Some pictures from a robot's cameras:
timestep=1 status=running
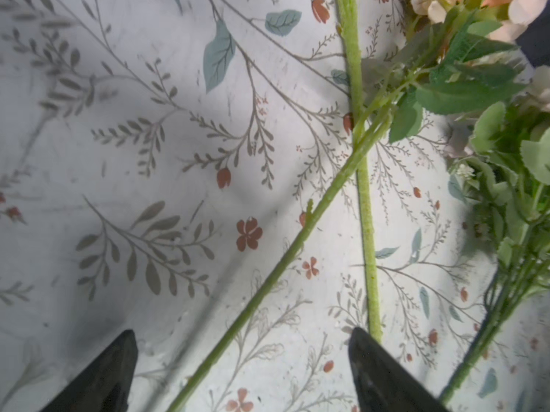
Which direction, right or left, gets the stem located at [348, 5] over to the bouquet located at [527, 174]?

right

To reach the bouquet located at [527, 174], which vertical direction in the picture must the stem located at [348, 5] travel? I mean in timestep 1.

down

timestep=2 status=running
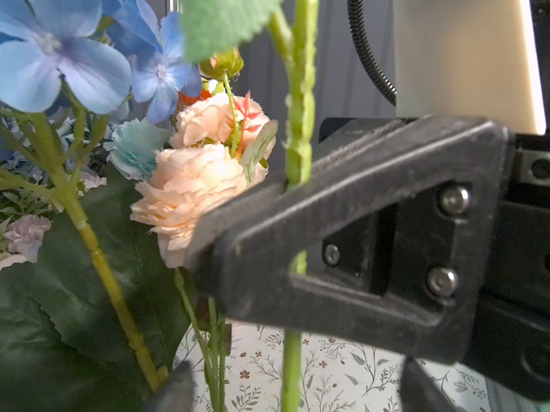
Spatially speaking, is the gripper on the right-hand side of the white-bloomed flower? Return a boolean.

True

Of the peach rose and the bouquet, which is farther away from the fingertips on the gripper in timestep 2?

bouquet

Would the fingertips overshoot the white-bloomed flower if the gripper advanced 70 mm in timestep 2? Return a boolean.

False

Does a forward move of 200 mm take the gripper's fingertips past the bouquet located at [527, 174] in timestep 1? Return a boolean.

True

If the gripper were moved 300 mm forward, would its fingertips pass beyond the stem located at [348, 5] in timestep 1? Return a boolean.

True

